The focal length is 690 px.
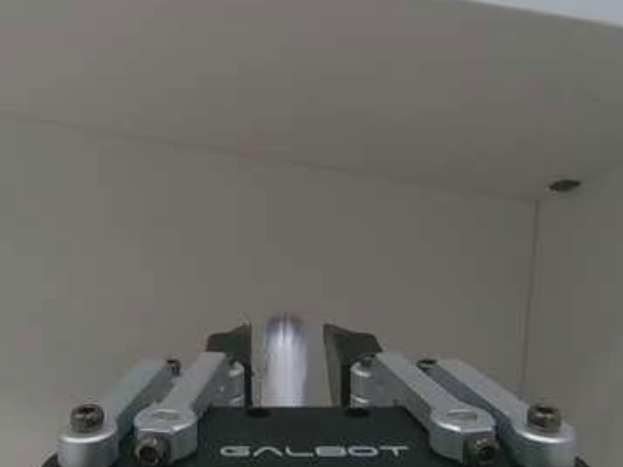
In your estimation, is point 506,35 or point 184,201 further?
point 184,201

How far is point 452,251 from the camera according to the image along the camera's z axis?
46.4cm

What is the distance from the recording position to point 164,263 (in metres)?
0.44

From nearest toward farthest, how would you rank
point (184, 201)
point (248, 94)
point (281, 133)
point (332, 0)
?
point (332, 0) → point (248, 94) → point (281, 133) → point (184, 201)

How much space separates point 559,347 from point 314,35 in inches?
9.58

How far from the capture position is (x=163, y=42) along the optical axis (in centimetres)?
29.8

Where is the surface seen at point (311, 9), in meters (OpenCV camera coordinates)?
(0.000, -0.084, 0.251)

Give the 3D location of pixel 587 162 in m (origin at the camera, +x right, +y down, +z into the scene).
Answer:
(0.147, -0.038, 0.376)

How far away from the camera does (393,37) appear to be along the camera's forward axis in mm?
265

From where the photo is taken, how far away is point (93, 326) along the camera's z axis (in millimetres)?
432

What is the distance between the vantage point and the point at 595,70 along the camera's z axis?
27.0 cm

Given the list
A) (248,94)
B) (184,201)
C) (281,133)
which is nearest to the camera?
(248,94)

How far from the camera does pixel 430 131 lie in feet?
1.18

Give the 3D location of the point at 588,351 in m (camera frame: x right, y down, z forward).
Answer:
(0.144, 0.061, 0.373)

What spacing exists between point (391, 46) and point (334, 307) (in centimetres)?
21.7

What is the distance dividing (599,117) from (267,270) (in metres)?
0.22

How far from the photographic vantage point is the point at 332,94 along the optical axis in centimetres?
32.9

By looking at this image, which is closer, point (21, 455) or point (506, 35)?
point (506, 35)

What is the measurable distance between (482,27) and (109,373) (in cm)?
30.9

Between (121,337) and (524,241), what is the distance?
0.27m

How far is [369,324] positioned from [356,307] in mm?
14

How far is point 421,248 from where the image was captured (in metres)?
0.46

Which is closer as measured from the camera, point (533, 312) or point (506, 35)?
point (506, 35)
